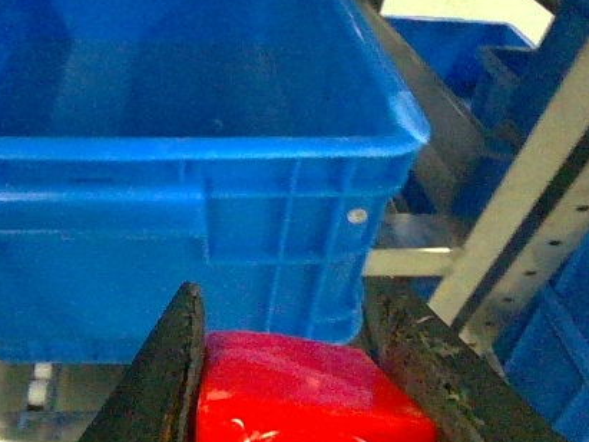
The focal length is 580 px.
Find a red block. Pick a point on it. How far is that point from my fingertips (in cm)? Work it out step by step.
Where the fingertips would meet: pixel (282, 287), depth ≈ 10.1 cm
Red block: pixel (295, 411), depth ≈ 7.2 cm
Ahead = object depth - fingertip depth = 7.2 - 10.1 = -2.9 cm
Right of the fingertips ≈ -0.1 cm
Down from the fingertips ≈ 0.9 cm
Total distance = √(ahead² + right² + down²) = √((-2.9)² + (-0.1)² + 0.9²) = 3.0 cm
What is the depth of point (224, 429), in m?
0.07
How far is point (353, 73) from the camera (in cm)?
36.6
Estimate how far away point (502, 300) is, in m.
0.57
